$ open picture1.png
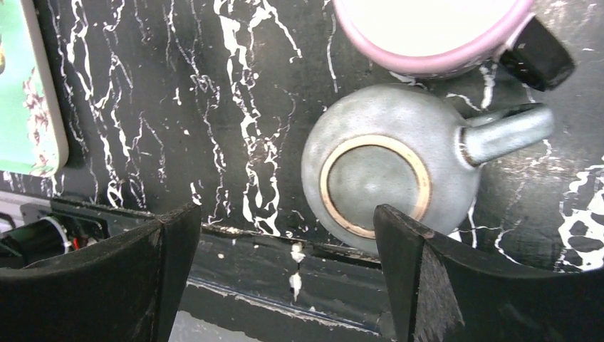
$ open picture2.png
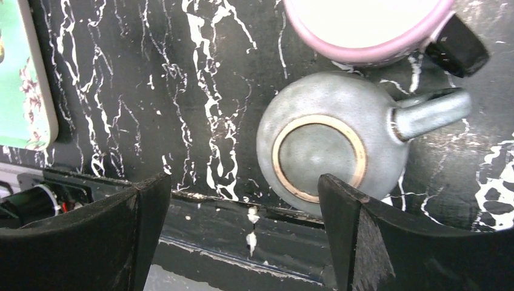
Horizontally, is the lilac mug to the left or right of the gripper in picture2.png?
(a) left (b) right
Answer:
b
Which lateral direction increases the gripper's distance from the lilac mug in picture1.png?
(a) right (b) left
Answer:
b
